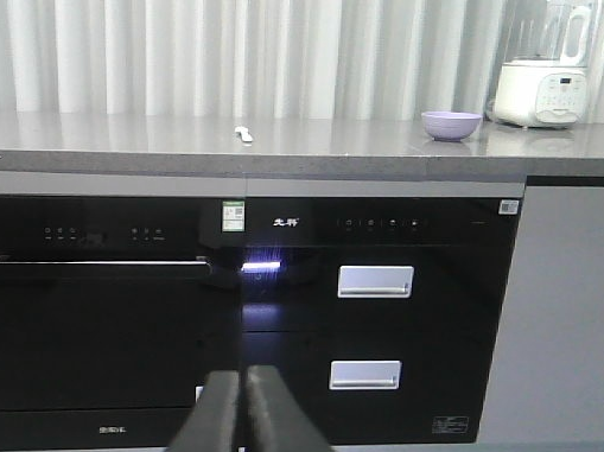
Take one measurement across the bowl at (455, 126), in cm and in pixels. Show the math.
Actual span ~ 11.5 cm
Edges: (424, 126), (477, 126)
Span in pixels = 477 - 424 = 53 px
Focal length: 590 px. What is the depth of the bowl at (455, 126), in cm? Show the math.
Distance from the camera = focal length * actual span / span in pixels = 590 * 11.5 / 53 = 128.0 cm
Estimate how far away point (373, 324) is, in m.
1.327
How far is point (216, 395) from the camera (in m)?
0.102
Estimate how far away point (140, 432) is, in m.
1.387
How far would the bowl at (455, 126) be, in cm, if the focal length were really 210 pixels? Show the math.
Distance from the camera = focal length * actual span / span in pixels = 210 * 11.5 / 53 = 45.6 cm
